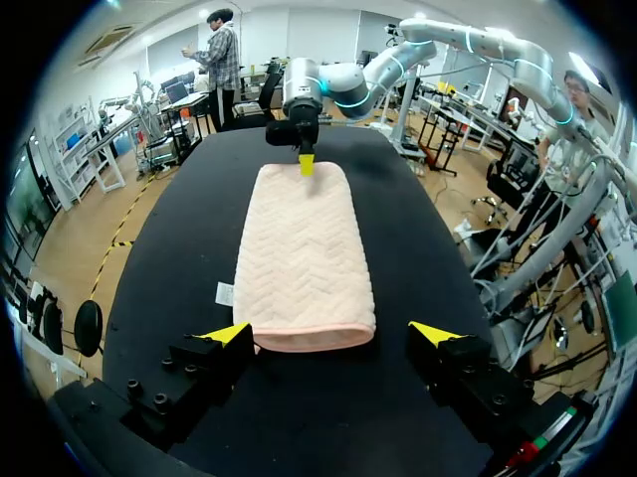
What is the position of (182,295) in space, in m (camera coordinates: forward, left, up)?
(0.260, 0.219, -0.076)

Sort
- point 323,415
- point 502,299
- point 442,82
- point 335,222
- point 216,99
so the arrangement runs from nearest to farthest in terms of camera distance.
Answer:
point 323,415 < point 335,222 < point 502,299 < point 216,99 < point 442,82

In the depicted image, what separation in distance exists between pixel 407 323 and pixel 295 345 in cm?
15.8

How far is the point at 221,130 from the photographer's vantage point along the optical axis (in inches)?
63.72

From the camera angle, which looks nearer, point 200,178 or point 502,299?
point 200,178

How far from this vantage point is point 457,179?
6.425ft

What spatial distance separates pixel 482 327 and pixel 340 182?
0.368m

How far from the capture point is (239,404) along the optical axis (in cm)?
18.3

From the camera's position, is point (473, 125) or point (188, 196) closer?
point (188, 196)

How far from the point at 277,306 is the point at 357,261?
122 mm

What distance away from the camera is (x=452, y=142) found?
1765mm

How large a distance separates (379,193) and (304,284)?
0.963 ft

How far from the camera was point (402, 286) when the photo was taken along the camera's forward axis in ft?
1.004

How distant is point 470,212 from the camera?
1.611 metres

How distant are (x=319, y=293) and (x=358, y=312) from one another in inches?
1.99

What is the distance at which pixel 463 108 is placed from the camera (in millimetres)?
2594

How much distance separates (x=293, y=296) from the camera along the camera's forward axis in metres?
0.239

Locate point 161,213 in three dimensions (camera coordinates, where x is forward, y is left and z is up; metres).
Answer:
(0.363, 0.370, 0.074)

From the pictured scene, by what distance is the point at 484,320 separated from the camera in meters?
0.270

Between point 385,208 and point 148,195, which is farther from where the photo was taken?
point 148,195

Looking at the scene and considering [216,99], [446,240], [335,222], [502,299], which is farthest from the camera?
[216,99]

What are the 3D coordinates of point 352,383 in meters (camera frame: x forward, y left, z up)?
(0.216, -0.032, -0.167)

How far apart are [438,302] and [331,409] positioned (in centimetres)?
22.2
